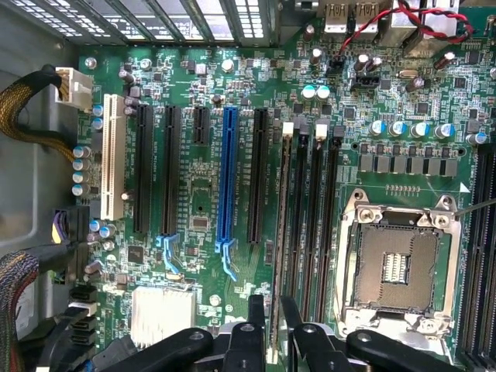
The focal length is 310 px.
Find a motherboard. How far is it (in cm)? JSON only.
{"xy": [194, 209], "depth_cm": 21.8}
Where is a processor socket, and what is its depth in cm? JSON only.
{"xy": [395, 267], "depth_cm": 20.3}
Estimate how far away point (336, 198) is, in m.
0.206
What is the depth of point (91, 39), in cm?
21.1
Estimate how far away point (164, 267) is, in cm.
22.4
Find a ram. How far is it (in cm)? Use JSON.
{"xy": [277, 232], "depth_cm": 21.1}
